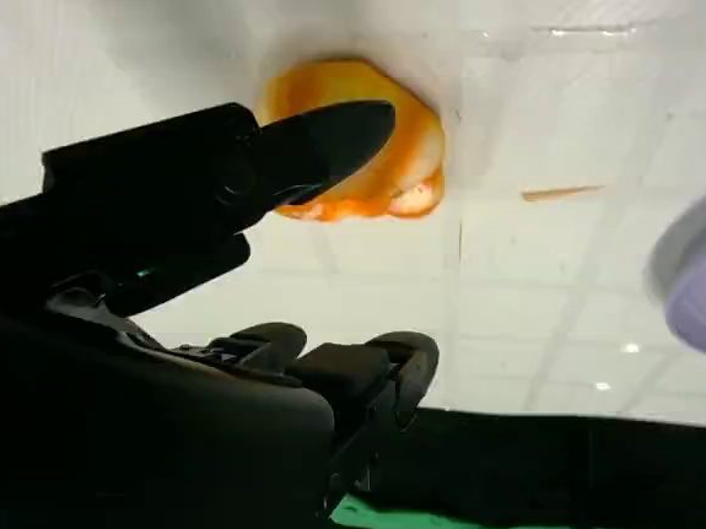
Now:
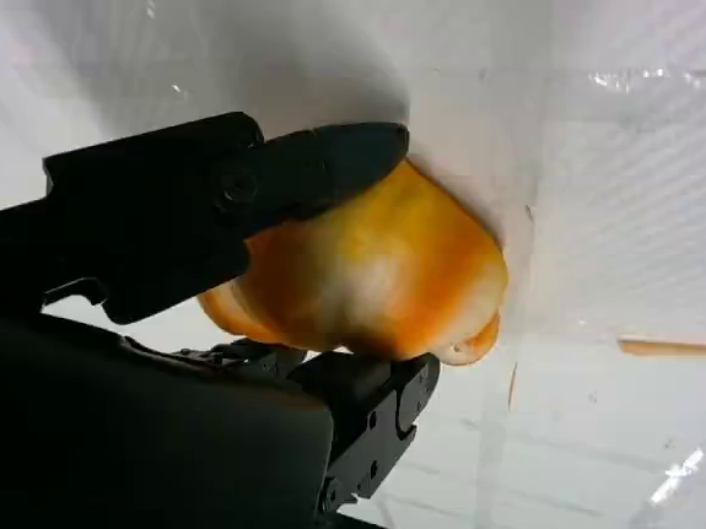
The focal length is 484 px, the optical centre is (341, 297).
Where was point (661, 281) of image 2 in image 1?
[538, 150]
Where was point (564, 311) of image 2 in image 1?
[486, 178]
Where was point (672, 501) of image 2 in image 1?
[572, 313]
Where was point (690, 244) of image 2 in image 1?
[549, 124]
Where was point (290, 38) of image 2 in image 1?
[311, 17]
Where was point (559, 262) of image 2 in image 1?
[479, 144]
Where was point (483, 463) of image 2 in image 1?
[447, 313]
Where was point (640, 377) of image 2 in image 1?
[537, 218]
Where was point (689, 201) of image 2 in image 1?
[543, 98]
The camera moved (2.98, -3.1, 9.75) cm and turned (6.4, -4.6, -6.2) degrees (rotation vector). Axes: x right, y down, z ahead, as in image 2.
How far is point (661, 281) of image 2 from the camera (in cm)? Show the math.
Same point in image 1: (538, 150)
Lens distortion: small
Without the rotation = (538, 150) rotated by (-6.4, 4.6, 6.2) degrees = (591, 227)
Disparity in x = 591 - 661 = -70 px
Pixels from centre = 591 - 341 = 250 px
Depth = (focal length * move right - pixels from centre * move ahead) / disparity = (484 * 2.98 - 250 * 9.75) / (-70) = (1442.32 - 2437.5) / (-70) = -995.18 / (-70) = 14.2 cm
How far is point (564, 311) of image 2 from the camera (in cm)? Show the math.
Same point in image 1: (486, 178)
Lens distortion: small
Without the rotation = (486, 178) rotated by (-6.4, 4.6, 6.2) degrees = (536, 250)
Disparity in y = 250 - 311 = -61 px
Pixels from centre = 250 - 297 = -47 px
Depth = (focal length * move down - pixels from centre * move ahead) / disparity = (484 * (-3.1) - (-47) * 9.75) / (-61) = (-1500.4 - (-458.25)) / (-61) = -1042.15 / (-61) = 17.1 cm
